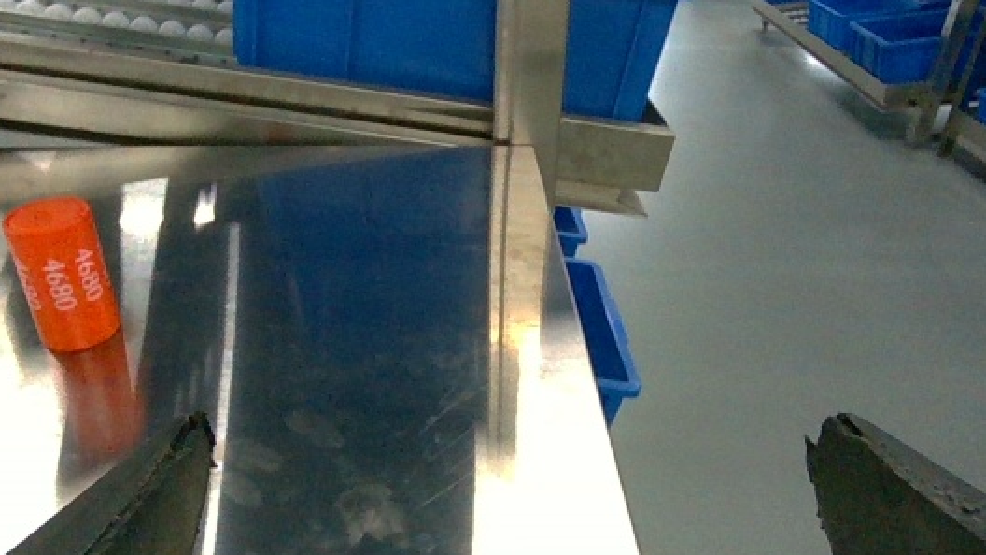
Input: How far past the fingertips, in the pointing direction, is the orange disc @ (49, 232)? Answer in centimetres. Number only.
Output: 28.8
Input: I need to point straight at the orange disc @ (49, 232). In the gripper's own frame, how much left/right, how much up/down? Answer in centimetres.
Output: left 23.1; down 12.2
